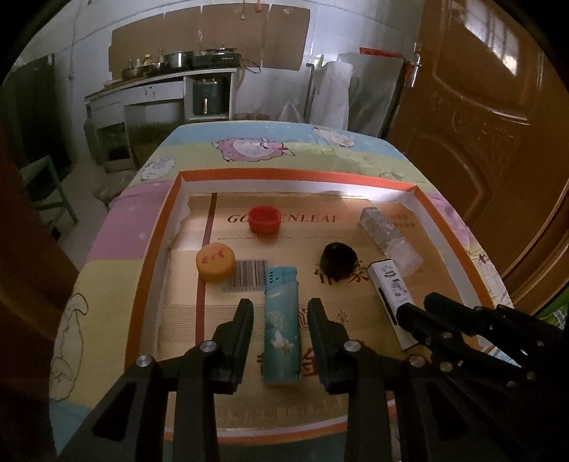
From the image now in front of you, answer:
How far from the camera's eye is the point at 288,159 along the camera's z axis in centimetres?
30.8

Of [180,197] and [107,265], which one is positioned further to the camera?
[180,197]

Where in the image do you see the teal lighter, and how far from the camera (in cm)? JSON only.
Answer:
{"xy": [282, 331], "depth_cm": 12.6}

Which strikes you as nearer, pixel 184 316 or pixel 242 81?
pixel 184 316

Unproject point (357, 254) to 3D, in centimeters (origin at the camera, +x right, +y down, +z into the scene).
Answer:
(6.7, 0.6, 19.0)

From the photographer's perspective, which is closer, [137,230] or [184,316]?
[184,316]

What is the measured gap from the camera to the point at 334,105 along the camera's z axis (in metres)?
1.073

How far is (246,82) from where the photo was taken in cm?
139.1

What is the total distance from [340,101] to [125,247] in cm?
133.4

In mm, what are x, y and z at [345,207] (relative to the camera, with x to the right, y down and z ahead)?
(71, -46, 237)

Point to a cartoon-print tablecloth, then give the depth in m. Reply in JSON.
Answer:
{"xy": [249, 149], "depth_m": 0.320}

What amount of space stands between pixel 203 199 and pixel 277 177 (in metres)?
0.082

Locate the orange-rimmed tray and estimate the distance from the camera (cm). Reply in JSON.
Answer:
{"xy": [149, 274], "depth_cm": 13.1}

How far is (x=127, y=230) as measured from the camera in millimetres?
178

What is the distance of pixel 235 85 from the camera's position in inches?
46.36

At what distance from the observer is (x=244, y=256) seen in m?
0.174

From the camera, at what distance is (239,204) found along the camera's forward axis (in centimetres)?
21.8

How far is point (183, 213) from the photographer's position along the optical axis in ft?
0.655

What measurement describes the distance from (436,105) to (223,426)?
98.8cm

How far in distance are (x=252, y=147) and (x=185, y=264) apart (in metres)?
0.244
